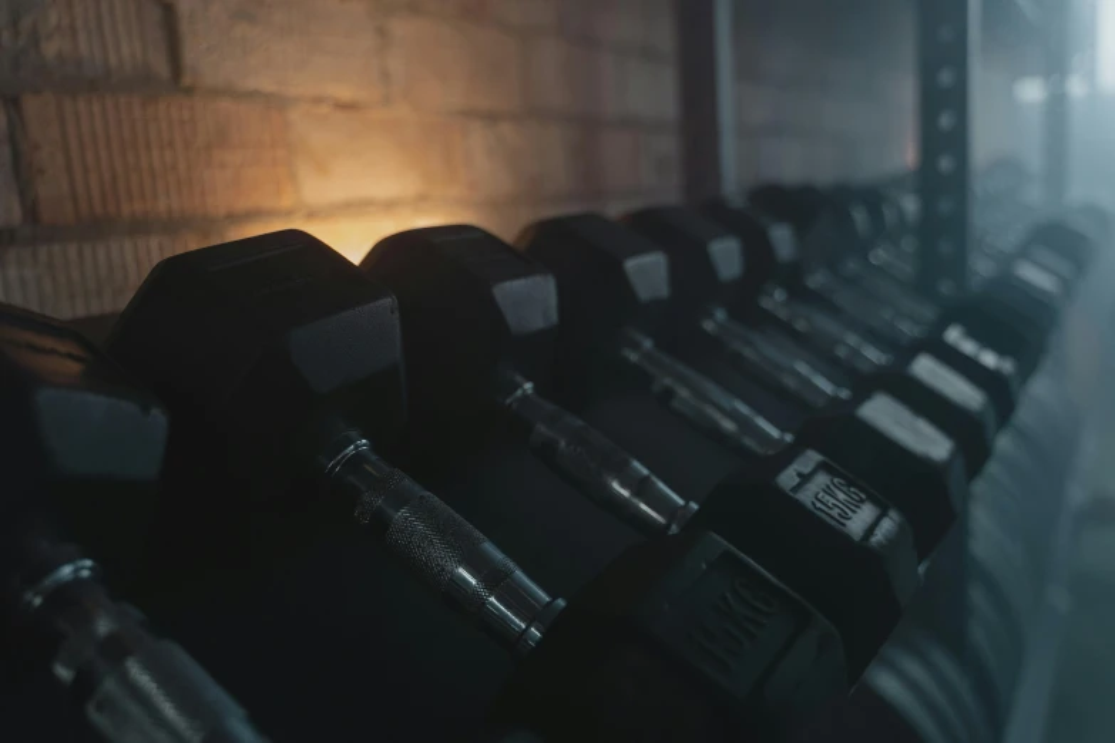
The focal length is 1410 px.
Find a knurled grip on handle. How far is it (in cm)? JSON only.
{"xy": [443, 548], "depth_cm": 59.1}
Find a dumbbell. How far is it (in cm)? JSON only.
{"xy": [319, 436], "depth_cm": 60.1}
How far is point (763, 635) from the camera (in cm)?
55.0
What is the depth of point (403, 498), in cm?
60.0
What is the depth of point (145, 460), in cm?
51.8
